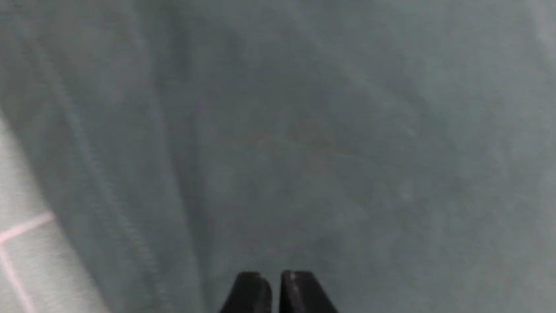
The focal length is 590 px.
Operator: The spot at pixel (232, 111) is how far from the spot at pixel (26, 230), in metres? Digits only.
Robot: 0.08
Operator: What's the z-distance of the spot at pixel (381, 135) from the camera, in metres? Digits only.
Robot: 0.19
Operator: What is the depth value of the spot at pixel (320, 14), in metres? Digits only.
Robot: 0.18
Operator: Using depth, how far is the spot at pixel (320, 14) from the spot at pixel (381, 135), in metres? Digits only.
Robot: 0.04
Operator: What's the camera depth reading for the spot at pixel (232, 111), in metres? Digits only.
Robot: 0.19
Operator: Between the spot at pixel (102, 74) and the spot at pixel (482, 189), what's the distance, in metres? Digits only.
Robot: 0.13
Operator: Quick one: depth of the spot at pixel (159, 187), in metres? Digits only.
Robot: 0.19
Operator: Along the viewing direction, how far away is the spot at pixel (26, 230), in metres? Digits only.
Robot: 0.20
